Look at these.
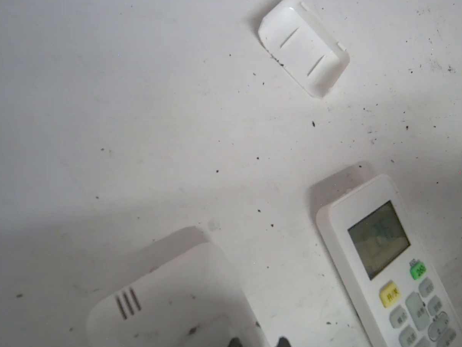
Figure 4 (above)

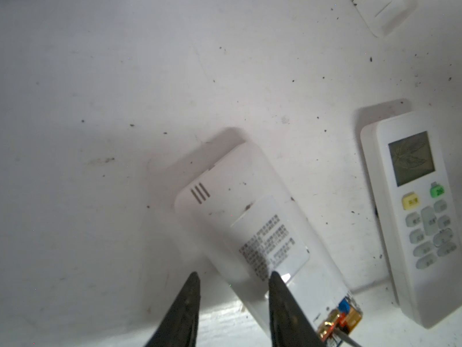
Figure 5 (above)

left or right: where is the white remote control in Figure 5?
right
